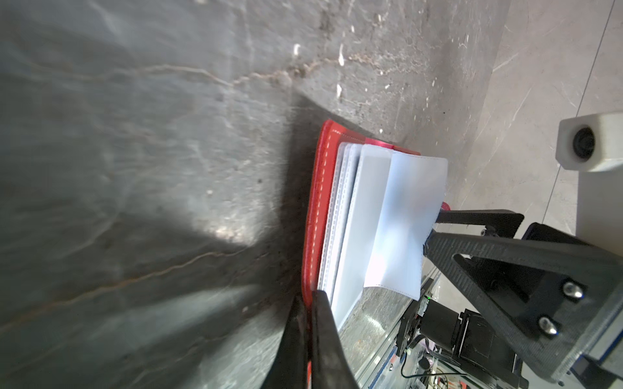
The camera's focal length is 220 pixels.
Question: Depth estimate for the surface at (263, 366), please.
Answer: Maybe 11 cm.

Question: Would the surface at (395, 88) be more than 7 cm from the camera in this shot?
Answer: yes

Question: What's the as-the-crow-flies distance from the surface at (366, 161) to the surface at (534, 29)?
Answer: approx 79 cm

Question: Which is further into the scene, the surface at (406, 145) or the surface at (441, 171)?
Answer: The surface at (406, 145) is farther.

